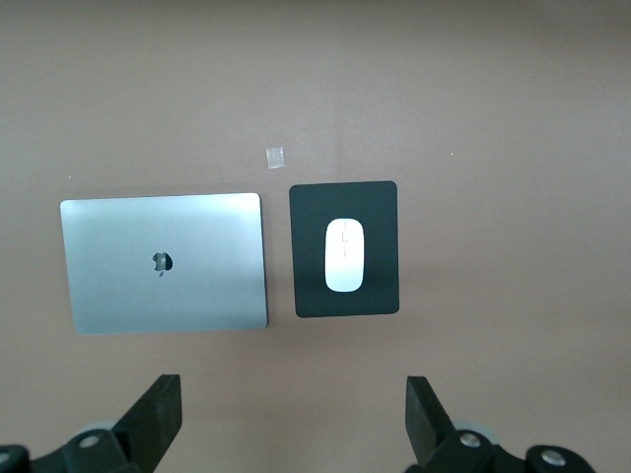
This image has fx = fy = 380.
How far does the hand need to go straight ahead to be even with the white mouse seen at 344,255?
42.8 cm
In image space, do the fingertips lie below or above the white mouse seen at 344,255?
below
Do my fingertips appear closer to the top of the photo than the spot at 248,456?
yes
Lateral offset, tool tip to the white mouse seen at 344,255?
5.0 cm right
